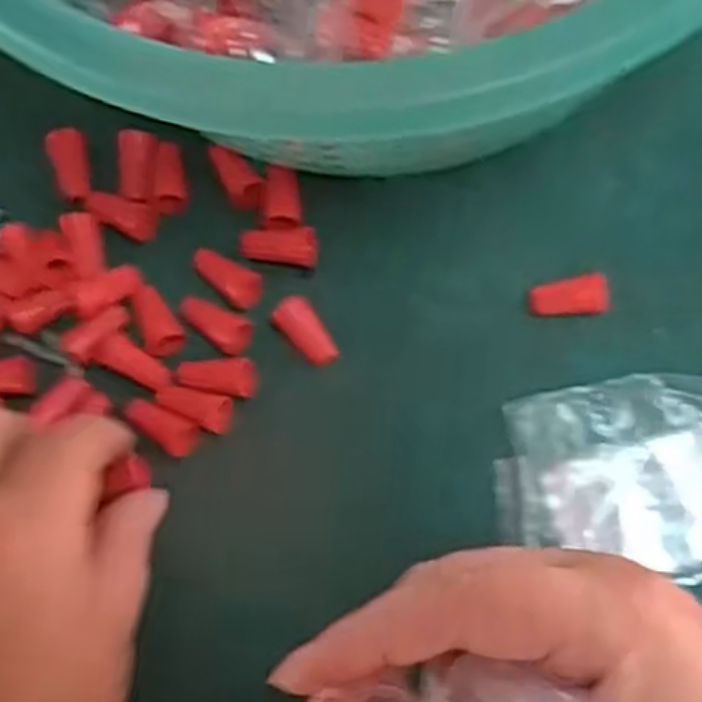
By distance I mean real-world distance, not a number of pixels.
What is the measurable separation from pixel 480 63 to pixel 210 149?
12.7 centimetres

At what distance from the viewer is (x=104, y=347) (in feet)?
1.087

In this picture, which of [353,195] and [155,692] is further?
[353,195]

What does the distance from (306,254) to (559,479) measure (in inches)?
4.40

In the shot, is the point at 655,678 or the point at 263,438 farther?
the point at 263,438

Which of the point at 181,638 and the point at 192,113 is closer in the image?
the point at 192,113

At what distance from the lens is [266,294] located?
34.0 centimetres

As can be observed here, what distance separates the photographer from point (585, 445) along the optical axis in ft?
1.005

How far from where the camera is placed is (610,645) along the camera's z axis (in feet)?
0.671

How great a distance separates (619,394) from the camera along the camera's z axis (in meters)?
0.311

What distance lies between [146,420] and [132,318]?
3.5 cm

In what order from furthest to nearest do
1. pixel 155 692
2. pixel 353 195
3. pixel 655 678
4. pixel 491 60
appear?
pixel 353 195 > pixel 155 692 > pixel 491 60 > pixel 655 678

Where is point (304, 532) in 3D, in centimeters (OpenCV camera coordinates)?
(-1.5, 6.0, 32.5)

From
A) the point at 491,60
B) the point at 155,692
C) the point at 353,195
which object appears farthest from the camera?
the point at 353,195

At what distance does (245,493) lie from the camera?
0.327 m

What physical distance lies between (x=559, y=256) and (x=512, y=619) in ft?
0.524

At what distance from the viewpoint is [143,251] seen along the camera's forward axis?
1.136ft

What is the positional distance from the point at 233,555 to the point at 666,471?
0.141 metres

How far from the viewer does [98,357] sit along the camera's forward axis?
330 mm

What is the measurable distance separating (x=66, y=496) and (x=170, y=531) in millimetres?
59

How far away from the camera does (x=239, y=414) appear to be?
0.330m

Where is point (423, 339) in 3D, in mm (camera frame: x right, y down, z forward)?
(24, -3, 332)

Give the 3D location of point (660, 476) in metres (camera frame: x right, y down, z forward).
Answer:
(0.095, 0.038, 0.301)
